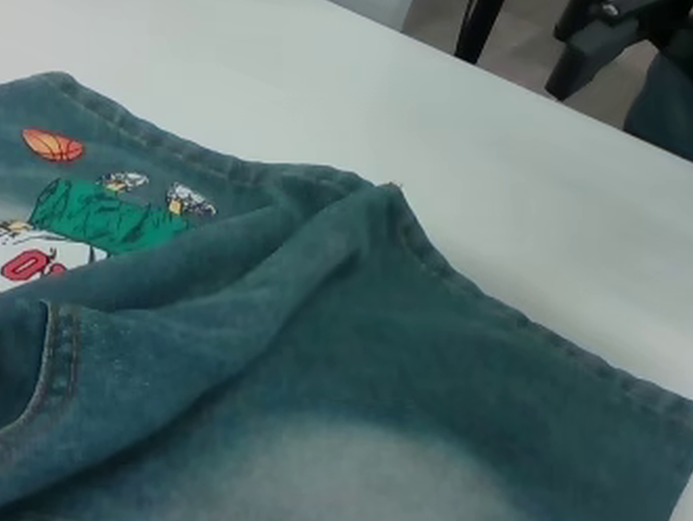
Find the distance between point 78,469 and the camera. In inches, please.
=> approximately 14.0 inches
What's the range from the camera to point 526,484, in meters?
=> approximately 0.445 meters
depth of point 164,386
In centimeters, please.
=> approximately 39.3 centimeters
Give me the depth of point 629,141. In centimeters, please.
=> approximately 83.6 centimeters
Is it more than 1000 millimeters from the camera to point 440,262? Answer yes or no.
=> no
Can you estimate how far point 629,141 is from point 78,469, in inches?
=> approximately 22.2 inches
